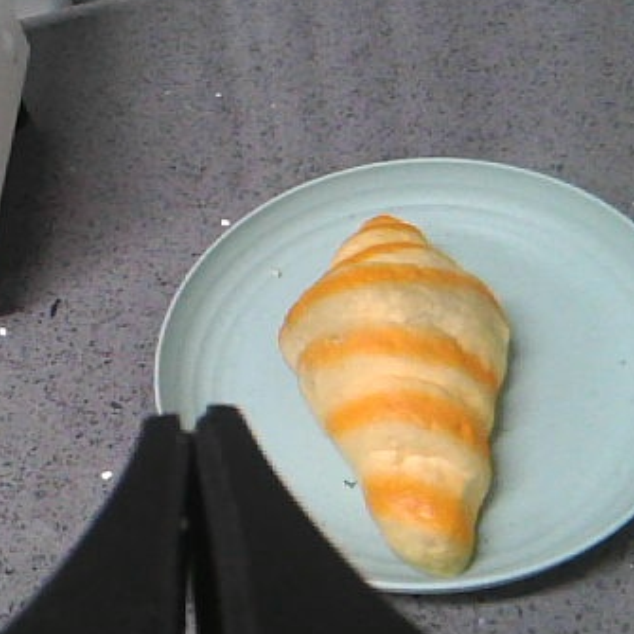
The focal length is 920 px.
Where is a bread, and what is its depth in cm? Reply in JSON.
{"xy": [394, 343], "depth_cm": 32.5}
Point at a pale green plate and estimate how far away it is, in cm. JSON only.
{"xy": [610, 360], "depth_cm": 34.8}
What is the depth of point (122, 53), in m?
0.609
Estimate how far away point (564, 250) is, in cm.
38.3
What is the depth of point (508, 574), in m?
0.281
